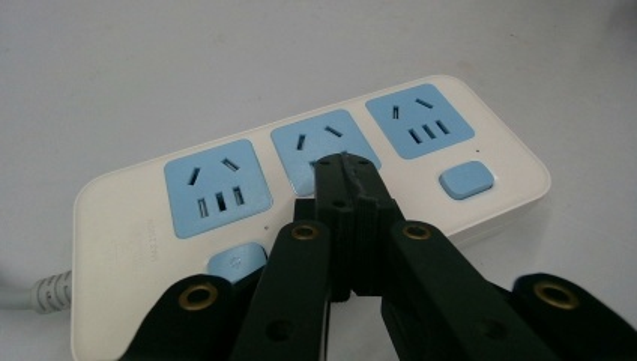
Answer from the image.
Query: How far from the camera would you say the power strip @ (135, 241) is? Roughly is fine. Answer in a sentence.
Result: The depth at the power strip @ (135, 241) is 107 mm.
Query: I'd like the distance from the camera to the point at (449, 18). Roughly is fine. Answer in a sentence.
Result: The point at (449, 18) sits 222 mm from the camera.
Query: What depth would a depth sensor at the camera report for the point at (191, 53)? Roughly is fine. Answer in a sentence.
Result: From the viewpoint of this photo, the point at (191, 53) is 205 mm away.
Query: The point at (520, 62) is how far from the camera? Roughly is fine. Answer in a sentence.
Result: The estimated depth of the point at (520, 62) from the camera is 196 mm.
Query: Compute the norm of the vector from the power strip @ (135, 241) to the point at (520, 62). Roughly is fine. Answer in a sentence.
Result: Taking depth into account, the power strip @ (135, 241) and the point at (520, 62) are 223 mm apart.
